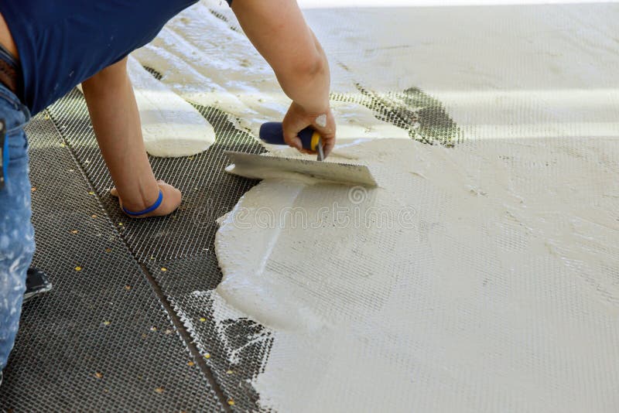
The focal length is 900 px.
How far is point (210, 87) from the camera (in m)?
2.075
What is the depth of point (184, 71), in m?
2.132
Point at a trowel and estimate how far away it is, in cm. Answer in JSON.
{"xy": [298, 164], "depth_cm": 169.4}
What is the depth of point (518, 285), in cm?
154.0
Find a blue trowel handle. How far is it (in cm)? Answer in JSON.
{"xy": [278, 135], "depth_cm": 167.1}
